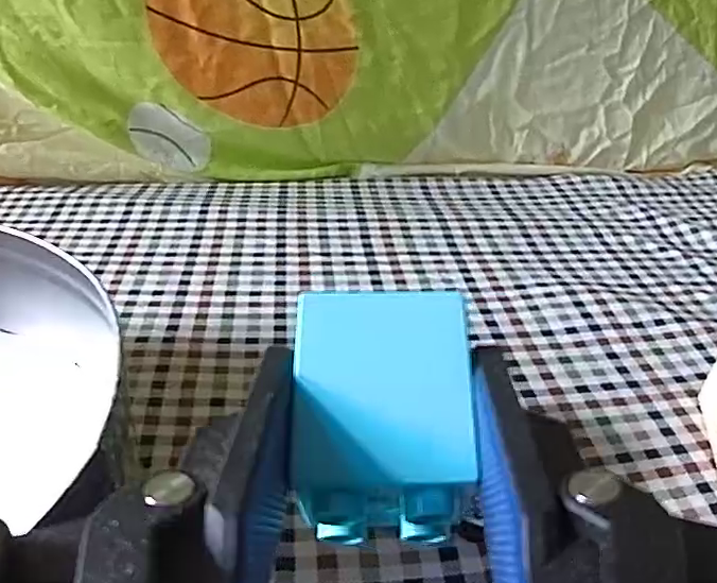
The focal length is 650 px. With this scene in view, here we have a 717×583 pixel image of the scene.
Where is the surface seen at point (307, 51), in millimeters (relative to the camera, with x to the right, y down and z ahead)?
(-38, -170, 439)

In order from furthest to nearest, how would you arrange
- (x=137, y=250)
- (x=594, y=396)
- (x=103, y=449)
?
(x=137, y=250) → (x=594, y=396) → (x=103, y=449)

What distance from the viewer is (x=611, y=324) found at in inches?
13.11

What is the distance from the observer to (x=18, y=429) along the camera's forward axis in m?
0.234

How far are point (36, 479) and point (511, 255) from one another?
0.309 m

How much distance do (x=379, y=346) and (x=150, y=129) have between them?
40.4 cm

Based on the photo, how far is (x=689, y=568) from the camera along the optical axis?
69 millimetres

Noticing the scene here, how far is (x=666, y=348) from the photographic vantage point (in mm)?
314

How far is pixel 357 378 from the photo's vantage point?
11.2 centimetres

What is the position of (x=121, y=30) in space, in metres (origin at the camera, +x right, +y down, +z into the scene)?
(-0.167, -0.177, 0.404)

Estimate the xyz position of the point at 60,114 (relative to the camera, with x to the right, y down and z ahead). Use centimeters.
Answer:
(-22.8, -12.8, 44.3)

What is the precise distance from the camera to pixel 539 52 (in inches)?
18.61

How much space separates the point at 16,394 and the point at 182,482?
0.209 metres

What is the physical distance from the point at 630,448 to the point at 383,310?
183 mm

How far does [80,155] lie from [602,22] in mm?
434

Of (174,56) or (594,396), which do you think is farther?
(174,56)

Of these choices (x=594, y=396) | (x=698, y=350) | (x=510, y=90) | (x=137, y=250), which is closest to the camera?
(x=594, y=396)

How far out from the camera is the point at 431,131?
19.54 inches

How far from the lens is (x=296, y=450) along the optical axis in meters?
0.107

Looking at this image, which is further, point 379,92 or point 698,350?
point 379,92

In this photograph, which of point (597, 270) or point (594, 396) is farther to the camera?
point (597, 270)

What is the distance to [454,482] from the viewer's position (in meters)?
0.105

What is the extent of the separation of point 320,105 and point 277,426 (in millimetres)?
396
